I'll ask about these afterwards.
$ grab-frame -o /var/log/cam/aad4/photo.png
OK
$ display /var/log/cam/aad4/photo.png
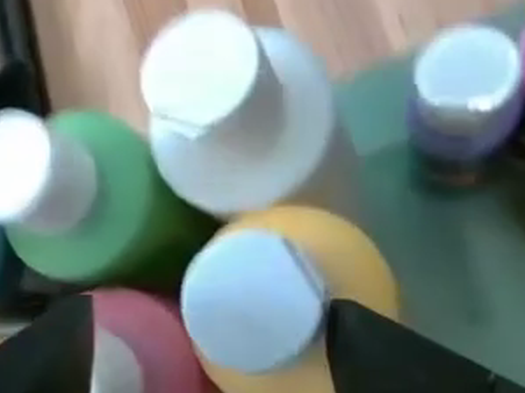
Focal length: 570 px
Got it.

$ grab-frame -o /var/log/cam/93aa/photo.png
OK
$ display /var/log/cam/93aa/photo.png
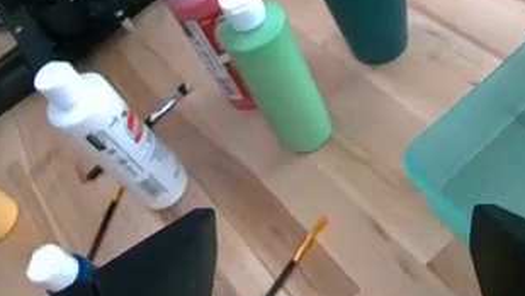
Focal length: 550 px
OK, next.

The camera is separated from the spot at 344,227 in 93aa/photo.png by 43 cm.
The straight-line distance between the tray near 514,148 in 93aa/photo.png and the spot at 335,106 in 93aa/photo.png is 16 cm.
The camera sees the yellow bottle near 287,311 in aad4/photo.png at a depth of 11 cm.
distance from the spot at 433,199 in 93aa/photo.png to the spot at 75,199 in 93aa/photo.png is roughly 35 cm
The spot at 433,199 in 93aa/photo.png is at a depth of 37 cm.
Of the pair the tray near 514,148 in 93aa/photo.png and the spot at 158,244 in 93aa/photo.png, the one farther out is the tray near 514,148 in 93aa/photo.png.
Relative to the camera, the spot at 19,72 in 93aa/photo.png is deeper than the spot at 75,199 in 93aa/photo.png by 12 cm.
